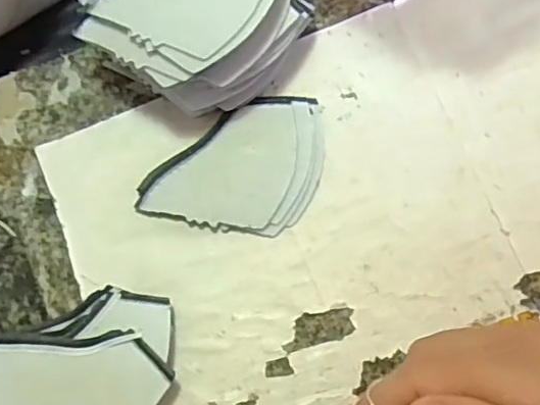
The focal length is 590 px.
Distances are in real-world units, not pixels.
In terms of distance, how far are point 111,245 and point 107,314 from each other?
0.040m

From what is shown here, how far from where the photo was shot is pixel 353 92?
0.340 meters

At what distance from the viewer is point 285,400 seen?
29.4 centimetres

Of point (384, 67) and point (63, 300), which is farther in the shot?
point (384, 67)

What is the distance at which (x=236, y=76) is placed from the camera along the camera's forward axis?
305mm

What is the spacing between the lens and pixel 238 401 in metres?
0.294

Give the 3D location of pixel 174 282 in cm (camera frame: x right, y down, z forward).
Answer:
(-5.1, 4.2, 31.1)

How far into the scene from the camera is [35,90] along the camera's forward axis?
0.339 m

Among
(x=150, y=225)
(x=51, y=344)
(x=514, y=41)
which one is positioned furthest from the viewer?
(x=514, y=41)

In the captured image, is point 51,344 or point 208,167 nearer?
point 51,344

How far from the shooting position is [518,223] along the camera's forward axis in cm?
32.0

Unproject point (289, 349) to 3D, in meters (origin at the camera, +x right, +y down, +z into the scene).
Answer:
(0.010, 0.075, 0.301)

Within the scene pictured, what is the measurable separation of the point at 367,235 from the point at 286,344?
0.072 meters

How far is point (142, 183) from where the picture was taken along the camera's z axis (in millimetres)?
320

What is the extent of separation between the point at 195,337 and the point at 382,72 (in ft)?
0.594

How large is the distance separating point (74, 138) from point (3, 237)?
2.61 inches

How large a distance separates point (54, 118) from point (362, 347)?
212mm

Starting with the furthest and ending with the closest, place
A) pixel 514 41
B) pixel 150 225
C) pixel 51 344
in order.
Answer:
1. pixel 514 41
2. pixel 150 225
3. pixel 51 344

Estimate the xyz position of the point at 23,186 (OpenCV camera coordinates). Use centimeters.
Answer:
(-13.6, -0.9, 32.4)

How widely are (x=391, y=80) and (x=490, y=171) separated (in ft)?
0.247

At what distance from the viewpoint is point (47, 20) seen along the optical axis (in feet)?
1.230

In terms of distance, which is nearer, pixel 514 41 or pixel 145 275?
pixel 145 275

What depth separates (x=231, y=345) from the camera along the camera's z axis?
0.303m
